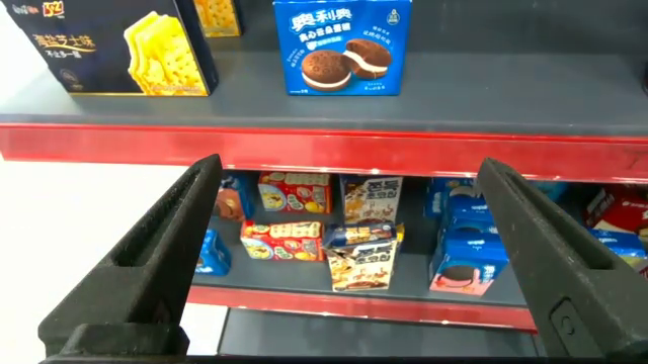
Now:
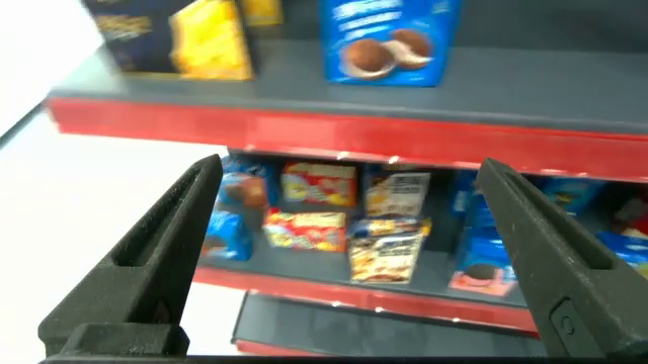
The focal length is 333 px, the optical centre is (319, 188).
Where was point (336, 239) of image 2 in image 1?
[313, 248]
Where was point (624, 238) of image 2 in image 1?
[595, 231]
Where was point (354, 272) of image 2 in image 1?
[334, 281]
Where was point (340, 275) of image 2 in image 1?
[321, 284]
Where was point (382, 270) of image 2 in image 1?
[361, 277]
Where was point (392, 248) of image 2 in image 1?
[368, 255]
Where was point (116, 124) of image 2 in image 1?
[69, 148]
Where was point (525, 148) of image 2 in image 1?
[487, 153]
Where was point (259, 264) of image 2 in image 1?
[238, 278]
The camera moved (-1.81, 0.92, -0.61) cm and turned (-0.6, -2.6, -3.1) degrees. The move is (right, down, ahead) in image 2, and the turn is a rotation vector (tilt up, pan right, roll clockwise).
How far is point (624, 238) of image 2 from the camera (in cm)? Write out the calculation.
Match in image 1: (595, 231)
Lens distortion: small
With the camera's turn undone = (595, 231) rotated by (0.6, 2.6, 3.1) degrees = (618, 245)
Shift in y = 245 − 238 = 7 px, too small to triangulate
Depth by eye ≈ 49.7 cm
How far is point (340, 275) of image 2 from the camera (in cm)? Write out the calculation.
Match in image 1: (321, 284)
Lens distortion: small
With the camera's turn undone = (321, 284) rotated by (0.6, 2.6, 3.1) degrees = (331, 281)
Shift in x = 331 − 340 = -9 px, too small to triangulate
Depth by eye ≈ 60.4 cm
